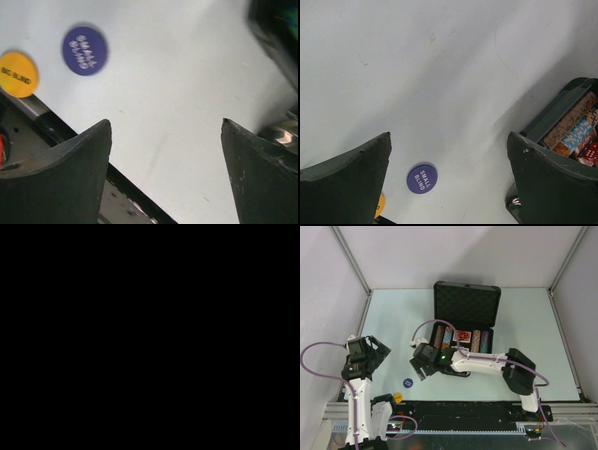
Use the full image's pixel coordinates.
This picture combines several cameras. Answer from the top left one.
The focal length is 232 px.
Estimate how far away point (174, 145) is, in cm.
23.5
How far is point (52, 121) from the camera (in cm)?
25.6
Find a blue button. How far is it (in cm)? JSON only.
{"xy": [84, 50], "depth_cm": 22.5}
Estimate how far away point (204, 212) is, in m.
0.25
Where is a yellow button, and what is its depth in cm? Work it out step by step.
Pixel: (16, 74)
Edge pixels: (0, 58), (34, 91)
Size in pixels = √((34 - 0)² + (91 - 58)²) = 47 px
Actual size ≈ 4.9 cm
Depth = focal length × actual size / size in pixels = 232 × 4.9 / 47 = 24.2 cm
